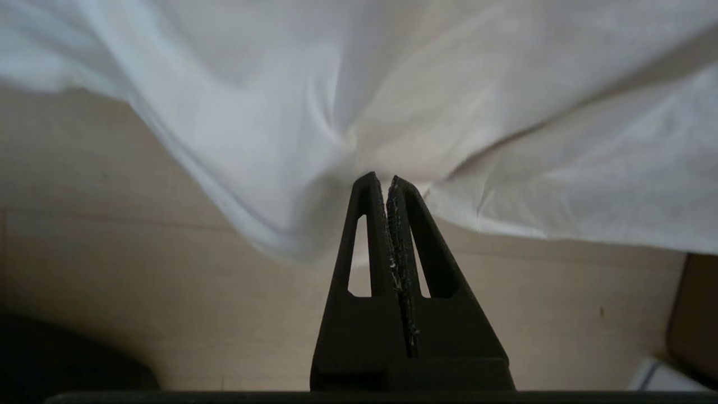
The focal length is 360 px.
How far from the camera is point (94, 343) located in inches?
17.59

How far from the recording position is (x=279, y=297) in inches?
19.10

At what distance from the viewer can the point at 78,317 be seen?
442 millimetres

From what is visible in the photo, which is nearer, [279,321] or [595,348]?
[279,321]

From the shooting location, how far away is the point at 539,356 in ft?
1.79

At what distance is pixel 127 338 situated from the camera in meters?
0.46

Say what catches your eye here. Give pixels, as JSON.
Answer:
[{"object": "cloth", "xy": [348, 134]}]

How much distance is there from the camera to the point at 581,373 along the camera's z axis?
566 millimetres

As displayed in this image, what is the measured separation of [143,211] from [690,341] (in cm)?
82.0

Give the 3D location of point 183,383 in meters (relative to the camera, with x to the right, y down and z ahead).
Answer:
(-0.236, 0.240, 0.479)

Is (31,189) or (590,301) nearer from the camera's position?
(31,189)

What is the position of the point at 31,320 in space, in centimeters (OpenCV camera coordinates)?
(-39.2, 14.0, 42.9)

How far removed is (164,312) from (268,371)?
16.2 cm

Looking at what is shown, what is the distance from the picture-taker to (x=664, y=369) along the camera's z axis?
58.6 centimetres

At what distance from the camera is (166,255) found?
1.479 feet

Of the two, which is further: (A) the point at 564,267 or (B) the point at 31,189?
(A) the point at 564,267

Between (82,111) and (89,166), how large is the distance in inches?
2.46

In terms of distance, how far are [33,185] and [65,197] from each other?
0.111ft
